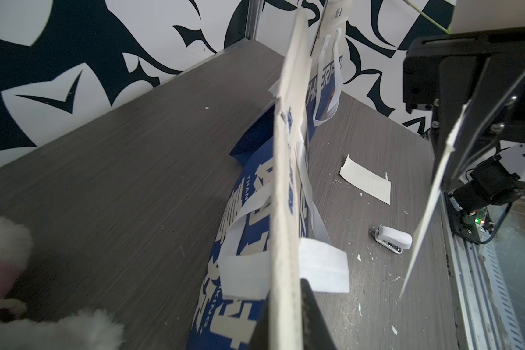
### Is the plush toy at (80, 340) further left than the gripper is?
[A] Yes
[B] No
A

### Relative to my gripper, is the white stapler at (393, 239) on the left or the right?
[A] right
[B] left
A

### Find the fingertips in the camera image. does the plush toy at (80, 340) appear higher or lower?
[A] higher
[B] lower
B

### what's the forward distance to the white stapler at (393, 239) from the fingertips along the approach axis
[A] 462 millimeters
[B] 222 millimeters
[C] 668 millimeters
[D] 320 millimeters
B

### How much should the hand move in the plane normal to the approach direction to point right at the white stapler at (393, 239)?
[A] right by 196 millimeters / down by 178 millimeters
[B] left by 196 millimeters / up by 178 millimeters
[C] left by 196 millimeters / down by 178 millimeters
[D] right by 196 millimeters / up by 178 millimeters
A

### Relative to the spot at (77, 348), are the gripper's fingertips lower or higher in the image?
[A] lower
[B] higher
B

